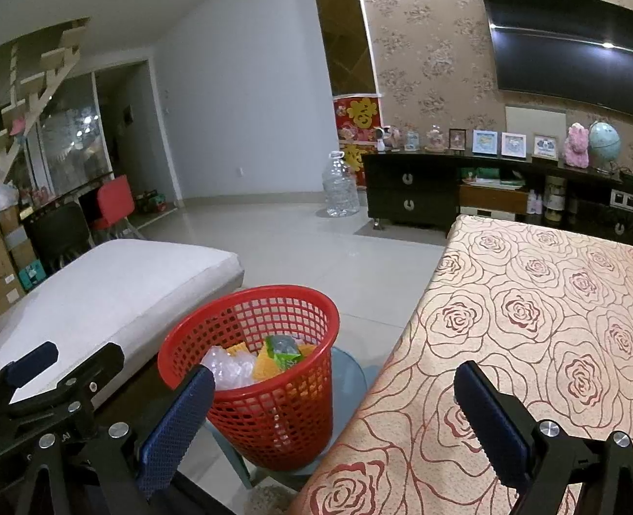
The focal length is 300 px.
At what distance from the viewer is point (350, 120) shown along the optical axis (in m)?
1.890

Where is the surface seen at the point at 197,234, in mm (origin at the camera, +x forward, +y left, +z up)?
(2317, 969, 199)

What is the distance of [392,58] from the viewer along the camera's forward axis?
1550 mm

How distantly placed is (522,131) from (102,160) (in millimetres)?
3878

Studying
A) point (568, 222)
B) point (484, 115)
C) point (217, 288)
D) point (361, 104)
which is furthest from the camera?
point (361, 104)

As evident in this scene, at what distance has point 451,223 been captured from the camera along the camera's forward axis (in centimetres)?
141.7

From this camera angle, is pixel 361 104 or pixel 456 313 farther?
pixel 361 104

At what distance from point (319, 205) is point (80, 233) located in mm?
1893

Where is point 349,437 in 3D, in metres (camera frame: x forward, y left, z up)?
(0.239, -0.029, -0.164)

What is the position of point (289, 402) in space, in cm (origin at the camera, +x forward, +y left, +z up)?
(25.6, 2.7, -13.4)

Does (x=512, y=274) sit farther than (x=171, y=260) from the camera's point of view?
No

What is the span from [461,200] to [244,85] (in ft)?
6.592

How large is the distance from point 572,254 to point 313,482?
0.607 meters

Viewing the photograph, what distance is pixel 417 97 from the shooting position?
1596 mm

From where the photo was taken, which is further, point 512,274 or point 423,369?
point 512,274

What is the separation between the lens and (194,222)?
2682 millimetres

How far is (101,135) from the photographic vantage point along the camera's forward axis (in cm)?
259.2

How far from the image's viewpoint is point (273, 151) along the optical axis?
2420 mm

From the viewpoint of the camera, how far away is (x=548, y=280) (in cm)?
38.8

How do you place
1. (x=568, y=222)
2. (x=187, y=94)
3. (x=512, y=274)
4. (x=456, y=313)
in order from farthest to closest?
(x=187, y=94) → (x=568, y=222) → (x=512, y=274) → (x=456, y=313)

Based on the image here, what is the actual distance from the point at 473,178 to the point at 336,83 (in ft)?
3.744

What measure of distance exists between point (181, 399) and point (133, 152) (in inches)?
190.68

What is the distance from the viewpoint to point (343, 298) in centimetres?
116.5
